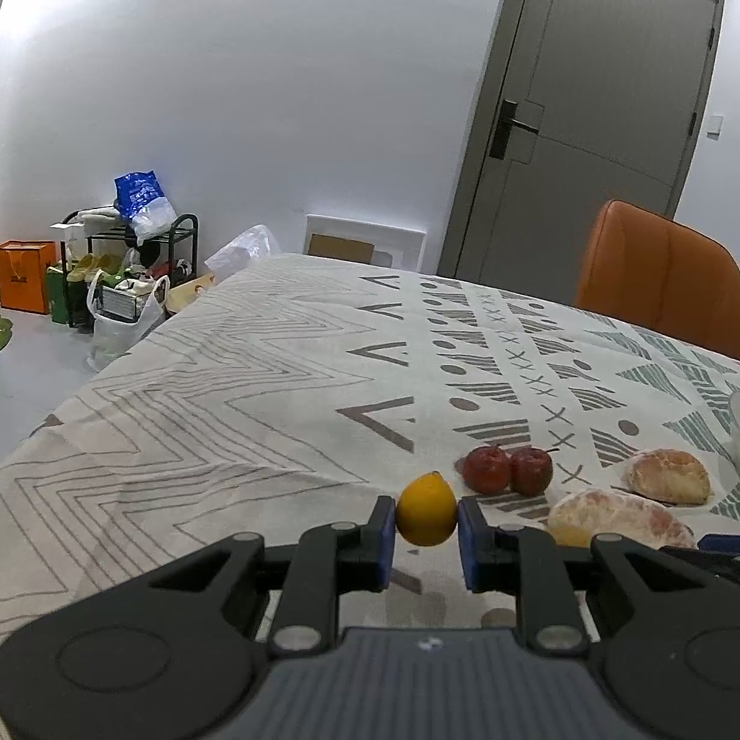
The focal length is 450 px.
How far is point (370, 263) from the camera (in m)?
1.647
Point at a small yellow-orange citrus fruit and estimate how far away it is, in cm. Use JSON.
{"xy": [427, 509], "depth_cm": 14.4}
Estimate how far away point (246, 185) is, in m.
1.483
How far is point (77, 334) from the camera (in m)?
1.489
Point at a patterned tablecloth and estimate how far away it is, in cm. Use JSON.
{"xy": [253, 391], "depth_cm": 24.4}
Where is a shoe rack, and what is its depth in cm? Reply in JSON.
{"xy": [133, 265], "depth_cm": 142.1}
